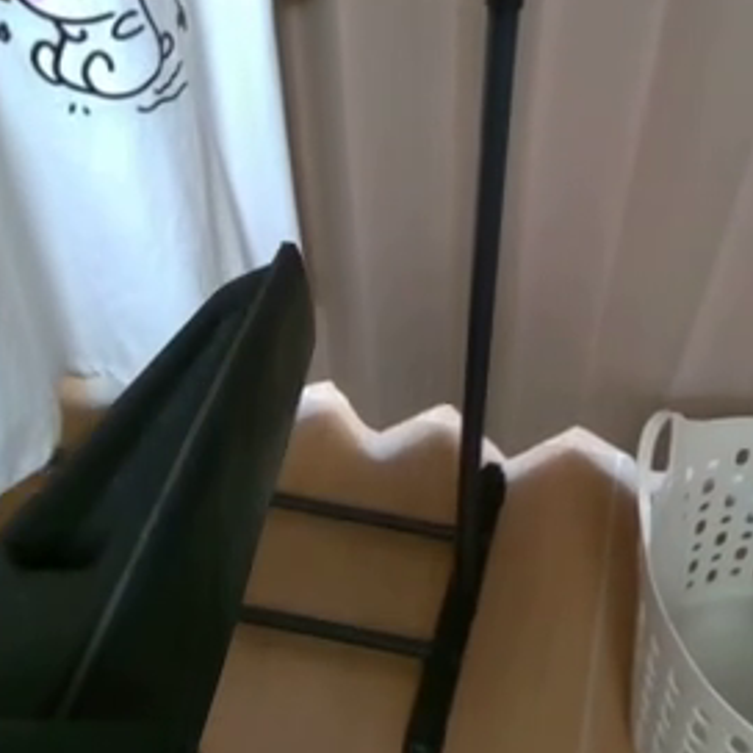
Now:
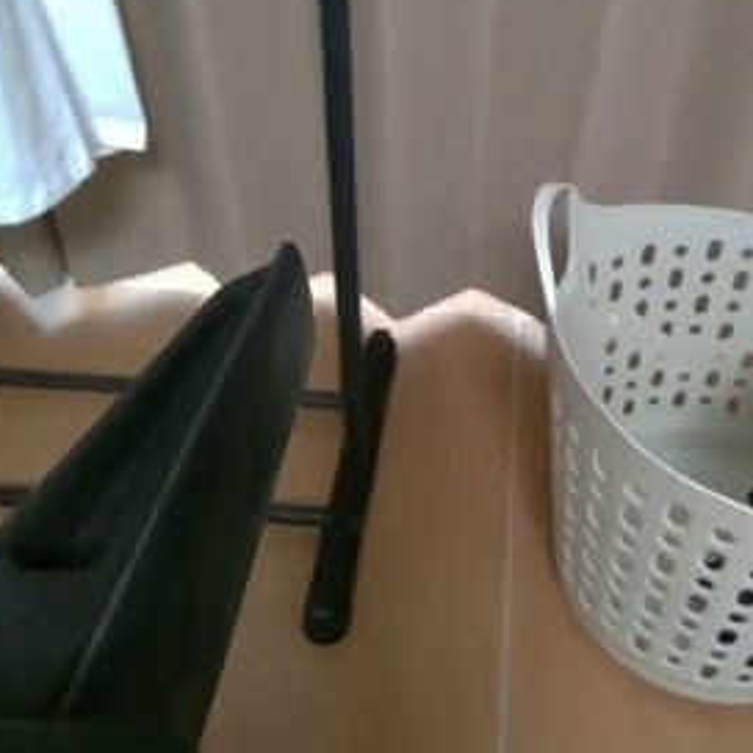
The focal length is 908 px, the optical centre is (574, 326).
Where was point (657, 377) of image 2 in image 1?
[741, 552]
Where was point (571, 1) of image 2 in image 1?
[695, 214]
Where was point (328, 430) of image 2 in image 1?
[436, 560]
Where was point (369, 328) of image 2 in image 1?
[484, 462]
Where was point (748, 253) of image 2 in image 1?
out of view
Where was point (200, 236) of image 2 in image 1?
[341, 361]
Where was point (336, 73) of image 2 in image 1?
[481, 317]
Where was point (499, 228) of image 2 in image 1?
[609, 383]
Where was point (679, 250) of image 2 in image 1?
out of view
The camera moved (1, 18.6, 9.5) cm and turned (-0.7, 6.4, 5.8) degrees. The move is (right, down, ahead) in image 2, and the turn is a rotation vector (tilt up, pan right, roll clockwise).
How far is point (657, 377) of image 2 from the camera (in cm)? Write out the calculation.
Same point in image 1: (741, 552)
Lens distortion: small
With the camera's turn undone = (741, 552) rotated by (0.7, -6.4, -5.8) degrees = (659, 524)
Disparity in y = 524 - 377 = 147 px
Pixels from centre = 524 - 326 = 198 px
Depth = (focal length * move down - pixels from centre * move ahead) / disparity = (908 * 18.6 - 198 * 9.5) / 147 = (16888.8 - 1881) / 147 = 15007.8 / 147 = 102.1 cm
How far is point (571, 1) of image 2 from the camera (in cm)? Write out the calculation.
Same point in image 1: (695, 214)
Lens distortion: small
With the camera's turn undone = (695, 214) rotated by (0.7, -6.4, -5.8) degrees = (581, 197)
Disparity in y = 197 - 1 = 196 px
Pixels from centre = 197 - 326 = -129 px
Depth = (focal length * move down - pixels from centre * move ahead) / disparity = (908 * 18.6 - (-129) * 9.5) / 196 = (16888.8 - (-1225.5)) / 196 = 18114.3 / 196 = 92.4 cm
